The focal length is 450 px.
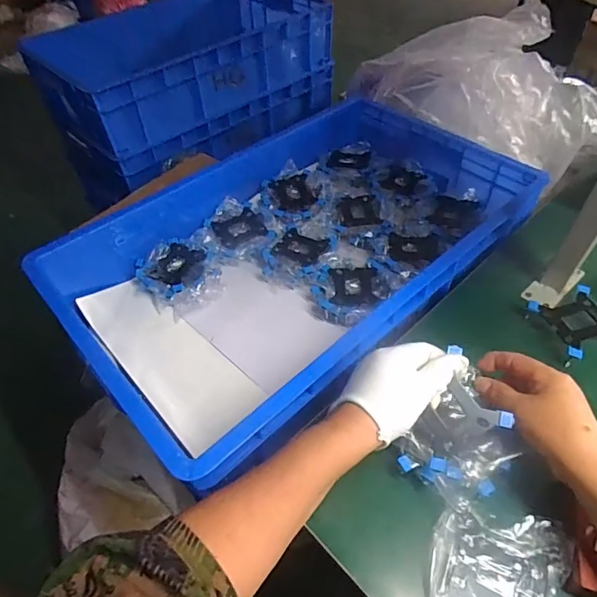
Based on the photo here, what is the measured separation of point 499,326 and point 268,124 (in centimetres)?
86.1

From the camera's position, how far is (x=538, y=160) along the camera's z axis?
81.2cm

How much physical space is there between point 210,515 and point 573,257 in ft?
1.644

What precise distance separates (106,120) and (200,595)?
875 millimetres

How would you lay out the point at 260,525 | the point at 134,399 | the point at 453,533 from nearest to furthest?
the point at 260,525, the point at 453,533, the point at 134,399

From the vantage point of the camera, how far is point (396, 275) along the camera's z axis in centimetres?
63.8

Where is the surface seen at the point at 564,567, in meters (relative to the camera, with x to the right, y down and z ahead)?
(0.230, 0.233, 0.391)

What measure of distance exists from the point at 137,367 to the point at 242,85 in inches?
30.51

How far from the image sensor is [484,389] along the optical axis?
1.523 ft

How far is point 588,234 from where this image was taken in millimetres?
524

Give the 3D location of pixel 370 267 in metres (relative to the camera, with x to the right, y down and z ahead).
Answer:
(0.105, -0.045, 0.659)

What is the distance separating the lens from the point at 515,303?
582 mm

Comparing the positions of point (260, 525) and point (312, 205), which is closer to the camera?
point (260, 525)

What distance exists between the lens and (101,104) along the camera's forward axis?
881mm

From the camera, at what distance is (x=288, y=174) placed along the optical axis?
794mm

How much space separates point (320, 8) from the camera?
114.5 centimetres

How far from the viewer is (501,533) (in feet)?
1.323

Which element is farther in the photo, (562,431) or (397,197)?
(397,197)

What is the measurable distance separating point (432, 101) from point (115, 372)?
27.55 inches

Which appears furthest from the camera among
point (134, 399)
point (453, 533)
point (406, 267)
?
point (406, 267)

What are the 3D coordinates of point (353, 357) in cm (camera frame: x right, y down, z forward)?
(6.1, 6.6, 50.3)

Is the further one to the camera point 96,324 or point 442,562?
point 96,324

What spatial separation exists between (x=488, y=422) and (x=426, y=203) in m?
0.443
